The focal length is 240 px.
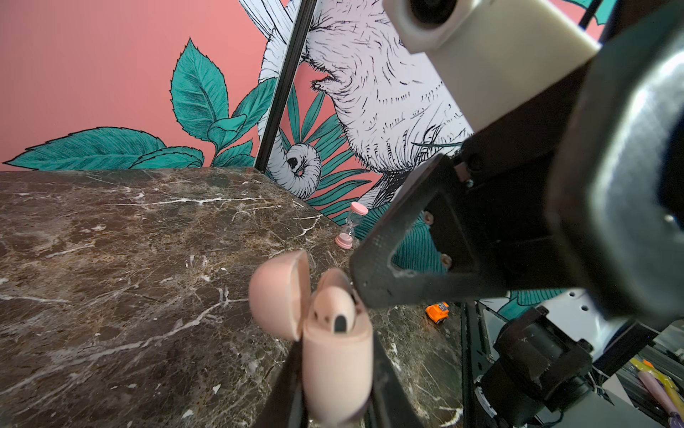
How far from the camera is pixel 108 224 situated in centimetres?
35.3

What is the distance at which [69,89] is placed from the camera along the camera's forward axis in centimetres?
40.7

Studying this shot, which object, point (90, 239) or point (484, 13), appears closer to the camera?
point (484, 13)

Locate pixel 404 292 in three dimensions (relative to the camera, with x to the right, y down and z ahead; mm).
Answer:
(24, 28, 84)

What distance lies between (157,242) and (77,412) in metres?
0.211

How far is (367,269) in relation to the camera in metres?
0.079

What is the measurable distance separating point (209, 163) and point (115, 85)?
0.891 feet

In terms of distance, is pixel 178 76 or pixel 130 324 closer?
pixel 130 324

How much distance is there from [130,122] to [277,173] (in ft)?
1.394

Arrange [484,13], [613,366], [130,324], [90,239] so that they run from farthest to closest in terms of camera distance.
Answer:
[613,366]
[90,239]
[130,324]
[484,13]

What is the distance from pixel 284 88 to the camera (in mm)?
781

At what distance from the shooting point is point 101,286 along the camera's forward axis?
0.276 m

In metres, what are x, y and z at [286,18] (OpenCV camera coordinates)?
(-0.140, -0.508, 0.694)

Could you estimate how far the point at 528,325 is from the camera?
11.98 inches

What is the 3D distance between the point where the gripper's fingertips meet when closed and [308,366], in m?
0.031

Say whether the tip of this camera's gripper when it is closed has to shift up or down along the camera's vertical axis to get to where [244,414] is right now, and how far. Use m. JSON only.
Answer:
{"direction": "down", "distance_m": 0.136}

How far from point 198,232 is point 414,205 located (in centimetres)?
42.4

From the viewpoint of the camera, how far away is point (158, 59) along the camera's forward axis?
0.492 meters

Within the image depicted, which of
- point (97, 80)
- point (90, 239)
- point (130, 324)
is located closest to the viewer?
point (130, 324)

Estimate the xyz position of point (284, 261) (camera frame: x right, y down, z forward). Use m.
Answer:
(-0.016, 0.016, 0.076)

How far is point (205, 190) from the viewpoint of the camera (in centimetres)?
54.5

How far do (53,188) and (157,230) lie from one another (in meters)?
0.163

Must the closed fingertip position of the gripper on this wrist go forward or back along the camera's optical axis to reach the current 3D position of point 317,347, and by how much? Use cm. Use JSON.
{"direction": "back", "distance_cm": 3.1}

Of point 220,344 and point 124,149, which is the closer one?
point 220,344

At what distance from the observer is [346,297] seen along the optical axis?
0.249 ft

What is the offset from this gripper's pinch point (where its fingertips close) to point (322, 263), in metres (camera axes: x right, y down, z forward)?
(-0.025, 0.058, 0.400)

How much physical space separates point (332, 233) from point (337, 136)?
0.291 metres
